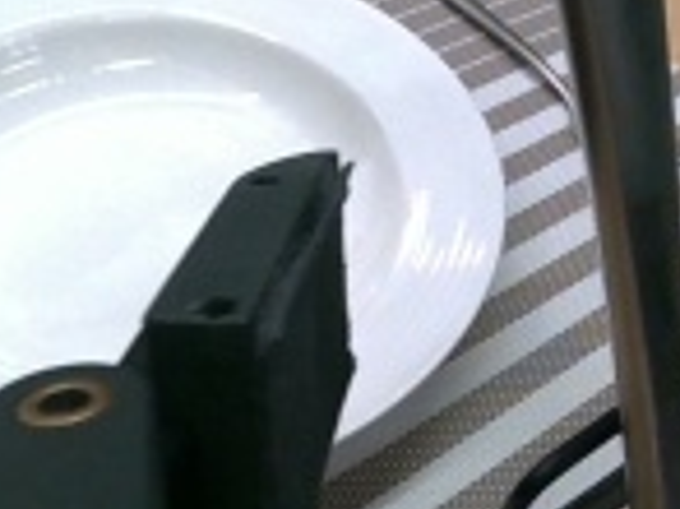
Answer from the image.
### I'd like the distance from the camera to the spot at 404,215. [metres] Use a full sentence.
The estimated depth of the spot at 404,215 from the camera is 0.297 m.

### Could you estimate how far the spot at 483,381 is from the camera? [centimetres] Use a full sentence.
The camera is separated from the spot at 483,381 by 29.2 cm.

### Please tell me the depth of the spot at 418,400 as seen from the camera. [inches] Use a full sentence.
The spot at 418,400 is at a depth of 11.3 in.

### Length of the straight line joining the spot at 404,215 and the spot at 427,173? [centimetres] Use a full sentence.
The real-world distance between the spot at 404,215 and the spot at 427,173 is approximately 1.6 cm.

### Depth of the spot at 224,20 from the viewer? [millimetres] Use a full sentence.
The range from the camera to the spot at 224,20 is 346 mm.

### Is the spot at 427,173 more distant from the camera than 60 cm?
No

